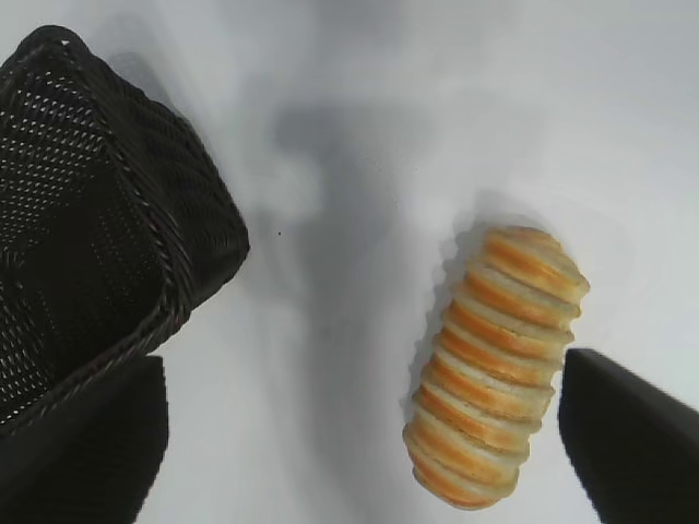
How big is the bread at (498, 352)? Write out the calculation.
True span ~ 13.7 cm
Edges: (443, 499), (544, 233)
Span in the image = sqrt((544 - 443)**2 + (499 - 233)**2) = 285 px
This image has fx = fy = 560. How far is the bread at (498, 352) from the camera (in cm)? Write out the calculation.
Distance from the camera = focal length * true span / span in the image = 560 * 13.7 / 285 = 26.9 cm
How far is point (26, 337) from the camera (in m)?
0.411
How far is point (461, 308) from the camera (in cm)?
27.3
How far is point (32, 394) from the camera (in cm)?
39.6
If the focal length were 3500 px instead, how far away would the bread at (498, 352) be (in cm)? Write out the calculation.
Distance from the camera = focal length * true span / span in the image = 3500 * 13.7 / 285 = 168.2 cm
